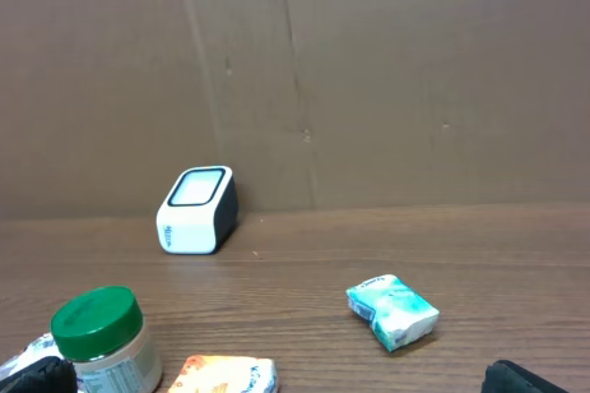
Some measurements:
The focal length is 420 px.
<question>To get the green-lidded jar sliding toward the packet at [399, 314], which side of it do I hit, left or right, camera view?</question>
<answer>left</answer>
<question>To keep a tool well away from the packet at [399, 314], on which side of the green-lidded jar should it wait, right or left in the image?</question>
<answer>left</answer>
